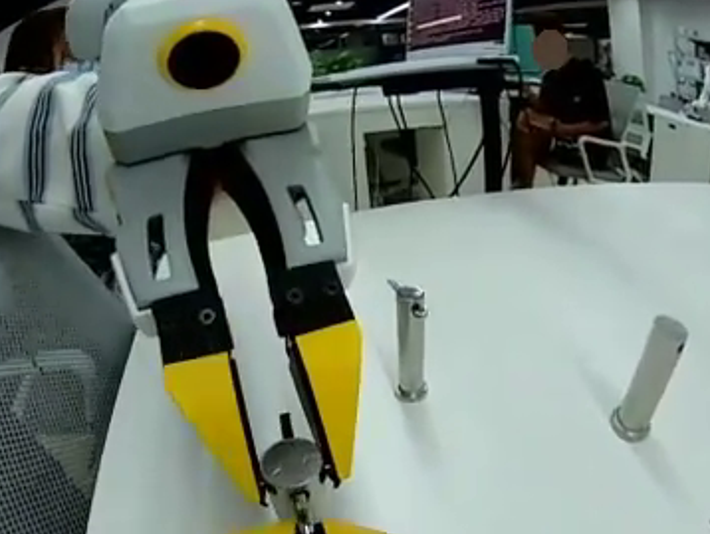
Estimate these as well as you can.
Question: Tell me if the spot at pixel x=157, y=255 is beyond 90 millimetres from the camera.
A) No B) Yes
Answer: B

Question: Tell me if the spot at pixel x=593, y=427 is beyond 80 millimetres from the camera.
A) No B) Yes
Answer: B

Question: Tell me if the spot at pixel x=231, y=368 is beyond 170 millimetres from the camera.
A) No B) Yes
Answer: A

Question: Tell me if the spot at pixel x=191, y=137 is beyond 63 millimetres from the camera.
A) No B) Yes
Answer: B

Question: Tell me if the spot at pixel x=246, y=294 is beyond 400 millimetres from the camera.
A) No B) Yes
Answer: A

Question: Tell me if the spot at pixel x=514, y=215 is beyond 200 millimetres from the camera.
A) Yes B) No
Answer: A

